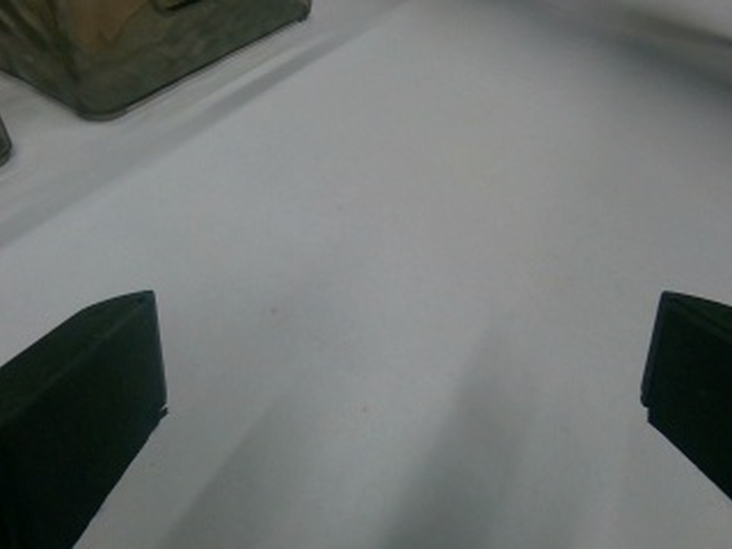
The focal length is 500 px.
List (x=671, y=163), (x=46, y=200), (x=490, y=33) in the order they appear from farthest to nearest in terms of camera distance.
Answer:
(x=490, y=33) > (x=671, y=163) > (x=46, y=200)

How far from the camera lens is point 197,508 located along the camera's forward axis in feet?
0.369

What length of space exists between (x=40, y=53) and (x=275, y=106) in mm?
89

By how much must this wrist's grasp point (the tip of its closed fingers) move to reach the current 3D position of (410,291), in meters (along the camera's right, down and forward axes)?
(0.007, -0.002, 0.052)

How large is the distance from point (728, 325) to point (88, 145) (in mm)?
198

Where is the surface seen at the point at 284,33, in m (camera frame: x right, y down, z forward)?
(-0.043, -0.128, 0.262)

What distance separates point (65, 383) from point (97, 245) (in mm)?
106

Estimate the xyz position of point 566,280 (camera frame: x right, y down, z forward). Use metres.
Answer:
(0.073, 0.002, 0.183)

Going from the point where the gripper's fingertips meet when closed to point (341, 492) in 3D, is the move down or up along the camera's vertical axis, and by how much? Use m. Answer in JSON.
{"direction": "down", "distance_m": 0.046}

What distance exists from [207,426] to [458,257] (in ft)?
0.335

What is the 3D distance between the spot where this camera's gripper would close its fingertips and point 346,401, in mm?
38

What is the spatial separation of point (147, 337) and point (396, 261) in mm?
106

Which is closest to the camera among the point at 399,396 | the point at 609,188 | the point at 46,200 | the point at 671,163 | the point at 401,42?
the point at 399,396

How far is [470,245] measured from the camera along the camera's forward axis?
7.27 inches

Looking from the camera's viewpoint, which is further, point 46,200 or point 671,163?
point 671,163

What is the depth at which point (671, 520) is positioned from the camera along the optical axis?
0.132 meters

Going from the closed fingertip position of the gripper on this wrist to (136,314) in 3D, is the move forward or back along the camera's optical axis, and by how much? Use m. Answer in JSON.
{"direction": "back", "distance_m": 0.038}

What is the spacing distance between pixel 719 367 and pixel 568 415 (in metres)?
0.081

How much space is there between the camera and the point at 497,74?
0.276 m

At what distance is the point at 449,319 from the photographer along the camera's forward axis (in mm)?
161

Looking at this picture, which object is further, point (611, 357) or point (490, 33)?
point (490, 33)

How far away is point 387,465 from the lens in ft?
0.418

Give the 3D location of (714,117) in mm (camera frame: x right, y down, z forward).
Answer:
(203, -91, 290)

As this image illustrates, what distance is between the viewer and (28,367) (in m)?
0.061

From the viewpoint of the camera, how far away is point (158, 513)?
110 mm

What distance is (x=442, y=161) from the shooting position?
0.706 ft
